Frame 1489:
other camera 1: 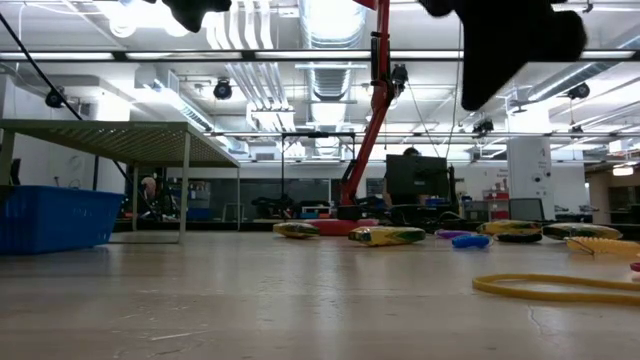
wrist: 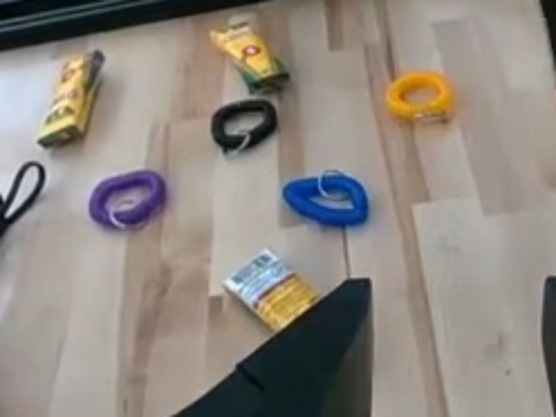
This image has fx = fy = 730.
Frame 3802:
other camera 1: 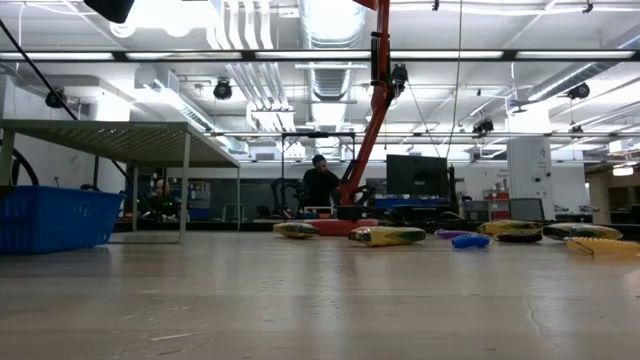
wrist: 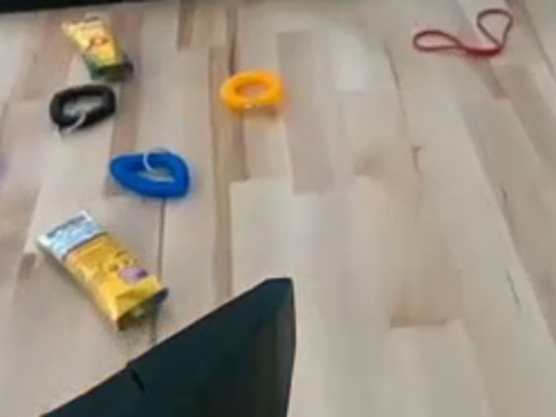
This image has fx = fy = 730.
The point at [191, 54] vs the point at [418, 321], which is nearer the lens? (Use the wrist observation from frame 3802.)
point at [418, 321]
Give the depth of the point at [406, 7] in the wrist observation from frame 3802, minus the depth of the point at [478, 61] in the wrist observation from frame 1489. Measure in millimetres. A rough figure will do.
120
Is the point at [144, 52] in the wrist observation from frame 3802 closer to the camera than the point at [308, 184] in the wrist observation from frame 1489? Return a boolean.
false
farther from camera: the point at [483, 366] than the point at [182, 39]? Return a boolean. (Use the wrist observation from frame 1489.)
false
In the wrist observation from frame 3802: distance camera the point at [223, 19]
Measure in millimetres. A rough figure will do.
677
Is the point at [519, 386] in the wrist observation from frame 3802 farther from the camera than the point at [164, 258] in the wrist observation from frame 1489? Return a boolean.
false
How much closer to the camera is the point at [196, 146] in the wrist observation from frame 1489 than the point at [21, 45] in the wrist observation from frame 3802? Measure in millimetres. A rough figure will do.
116
